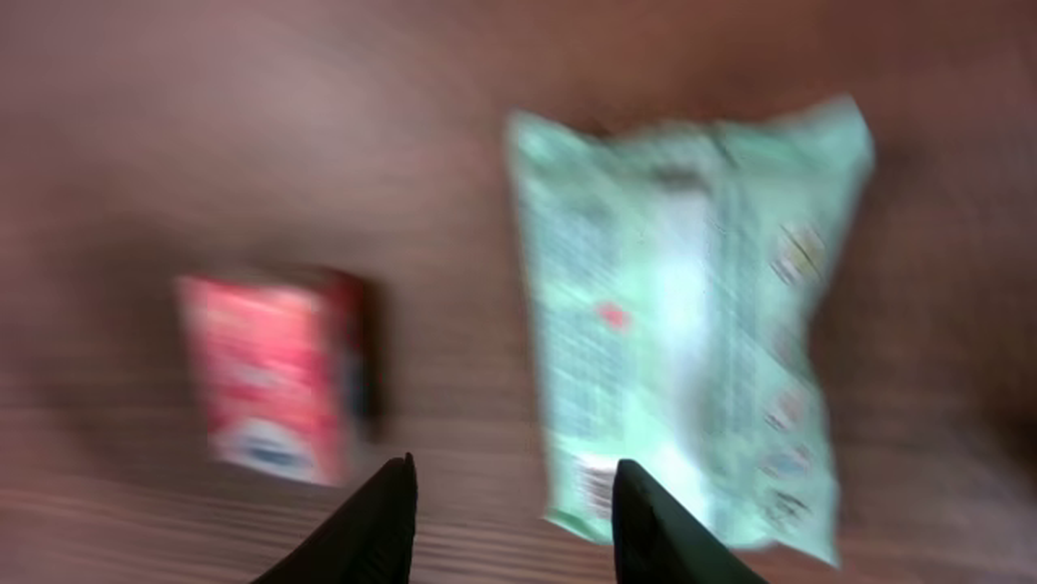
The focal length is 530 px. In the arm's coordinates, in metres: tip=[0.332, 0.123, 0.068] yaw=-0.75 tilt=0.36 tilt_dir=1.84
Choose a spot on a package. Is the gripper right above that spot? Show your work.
Package: at (271, 325)
Going straight down, the gripper lands at: (581, 358)
Offset right in the picture: about -0.105 m
Offset up in the picture: about 0.002 m
Picture right, in the arm's axes = (cos(yaw), sin(yaw)) = (cos(-0.75), sin(-0.75)) = (0.732, -0.682)
Picture up, in the arm's axes = (-sin(yaw), cos(yaw)) = (0.682, 0.732)
Move = offset right * picture right + offset up * picture up = -0.105 * (0.732, -0.682) + 0.002 * (0.682, 0.732) = (-0.075, 0.073) m
Goal = tip + move = (0.332, 0.123) + (-0.075, 0.073) = (0.257, 0.196) m
Distance to move = sqrt((-0.075)^2 + 0.073^2) = 0.105 m
Lined up (within 0.02 m)? 0.105 >= 0.02, so no
